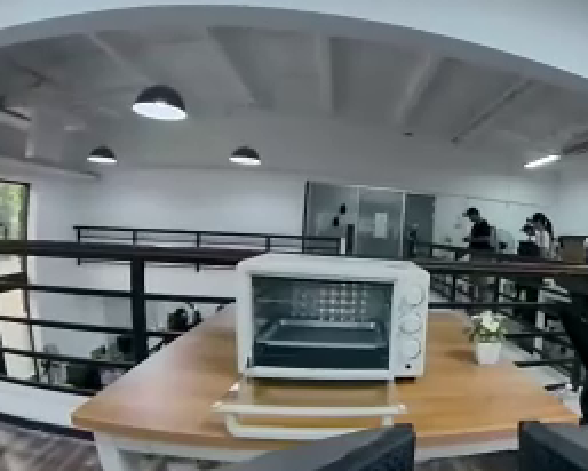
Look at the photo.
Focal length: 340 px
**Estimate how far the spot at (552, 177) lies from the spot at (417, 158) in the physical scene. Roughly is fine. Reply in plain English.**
Around 2.2 metres.

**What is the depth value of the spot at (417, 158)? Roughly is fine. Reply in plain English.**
5.1 metres, roughly.

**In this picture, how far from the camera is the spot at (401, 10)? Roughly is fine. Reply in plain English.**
Roughly 1.6 metres from the viewpoint.

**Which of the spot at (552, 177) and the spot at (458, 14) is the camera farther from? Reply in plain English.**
The spot at (552, 177) is further away.

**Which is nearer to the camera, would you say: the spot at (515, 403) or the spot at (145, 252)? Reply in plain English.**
Closer: the spot at (515, 403)

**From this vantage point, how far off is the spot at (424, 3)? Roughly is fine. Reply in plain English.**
It's roughly 1.6 metres from the lens.

